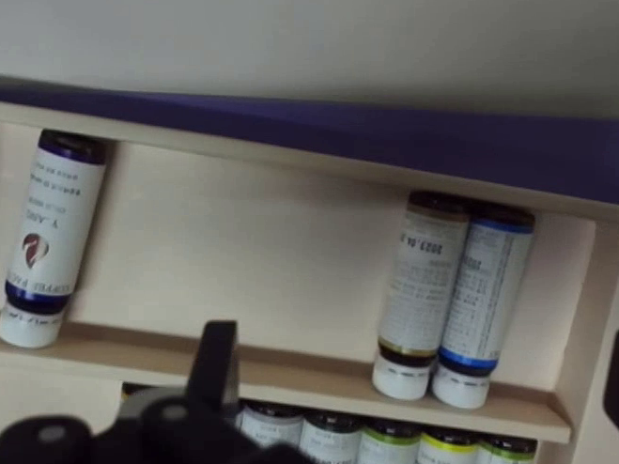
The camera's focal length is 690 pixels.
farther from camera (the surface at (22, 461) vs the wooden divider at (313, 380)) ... wooden divider at (313, 380)
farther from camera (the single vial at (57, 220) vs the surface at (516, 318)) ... surface at (516, 318)
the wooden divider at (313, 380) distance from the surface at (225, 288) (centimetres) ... 5.0
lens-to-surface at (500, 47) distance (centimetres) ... 26.9
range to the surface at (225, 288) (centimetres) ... 27.3
